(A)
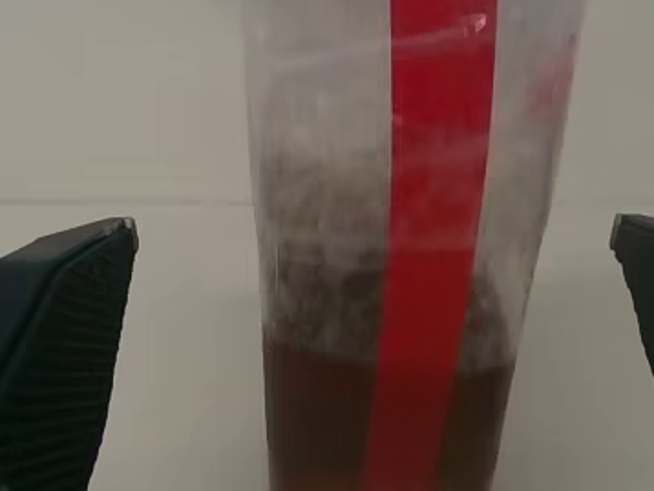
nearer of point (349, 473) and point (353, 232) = Point (353, 232).
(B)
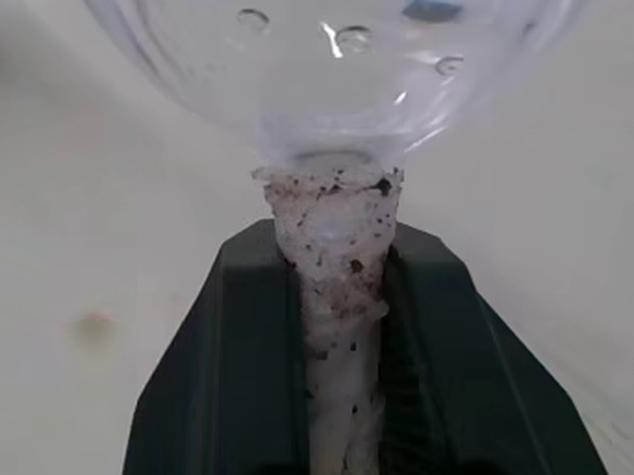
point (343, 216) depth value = 7.6 cm.
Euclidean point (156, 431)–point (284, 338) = 1.4 cm.
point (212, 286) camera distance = 7.4 cm.
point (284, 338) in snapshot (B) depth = 6.7 cm.
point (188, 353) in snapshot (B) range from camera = 6.8 cm.
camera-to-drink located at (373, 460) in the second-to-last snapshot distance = 13.6 cm.
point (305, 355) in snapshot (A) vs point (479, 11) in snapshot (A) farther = Point (305, 355) in snapshot (A).
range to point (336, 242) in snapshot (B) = 7.6 cm.
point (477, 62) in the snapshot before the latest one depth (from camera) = 9.5 cm.
